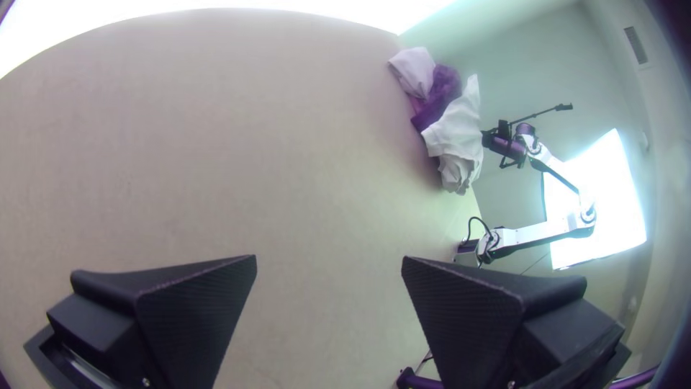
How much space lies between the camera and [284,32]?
0.368 m

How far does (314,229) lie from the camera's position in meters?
0.322

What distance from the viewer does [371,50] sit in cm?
53.3

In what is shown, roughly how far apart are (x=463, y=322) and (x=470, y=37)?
6.503 feet

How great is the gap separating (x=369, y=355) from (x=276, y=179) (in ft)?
0.985

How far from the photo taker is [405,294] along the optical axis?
411mm

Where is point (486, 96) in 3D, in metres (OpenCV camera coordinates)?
(1.146, -0.743, 1.423)

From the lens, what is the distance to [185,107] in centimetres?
24.4

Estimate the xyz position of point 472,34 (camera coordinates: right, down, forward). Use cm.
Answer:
(103.8, -118.7, 126.4)

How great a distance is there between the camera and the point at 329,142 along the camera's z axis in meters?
0.373

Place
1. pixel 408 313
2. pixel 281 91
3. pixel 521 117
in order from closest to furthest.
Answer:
pixel 281 91 → pixel 408 313 → pixel 521 117

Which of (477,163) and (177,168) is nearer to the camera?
(177,168)

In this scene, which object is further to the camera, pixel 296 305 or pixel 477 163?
pixel 477 163

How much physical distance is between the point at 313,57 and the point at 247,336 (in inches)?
17.49

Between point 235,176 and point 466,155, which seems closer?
point 235,176

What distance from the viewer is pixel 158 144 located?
0.219 m

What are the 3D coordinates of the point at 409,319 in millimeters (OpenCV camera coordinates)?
(151, 222, 404)

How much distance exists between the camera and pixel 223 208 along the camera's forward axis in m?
0.255

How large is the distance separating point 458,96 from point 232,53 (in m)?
0.509

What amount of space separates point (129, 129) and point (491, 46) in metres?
2.007

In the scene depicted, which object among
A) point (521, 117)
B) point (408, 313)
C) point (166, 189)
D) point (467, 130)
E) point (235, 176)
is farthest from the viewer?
point (521, 117)

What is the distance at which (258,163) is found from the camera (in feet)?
0.962

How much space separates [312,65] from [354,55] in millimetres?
149
